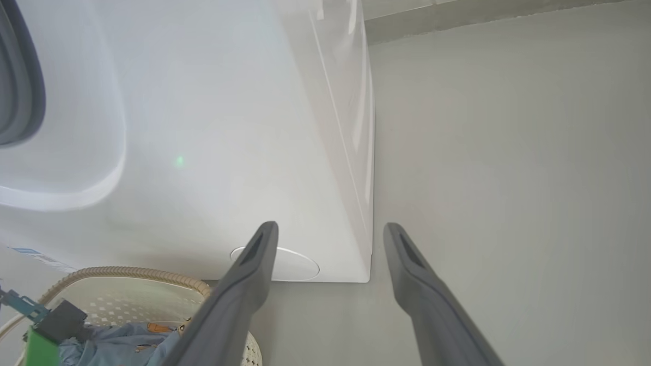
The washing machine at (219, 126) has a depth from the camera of 6.6 in.
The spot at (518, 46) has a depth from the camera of 27.8 in.
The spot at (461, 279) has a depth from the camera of 14.0 in.
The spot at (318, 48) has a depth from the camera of 6.2 in.
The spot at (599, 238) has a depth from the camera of 13.8 in.
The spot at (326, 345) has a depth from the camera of 13.3 in.
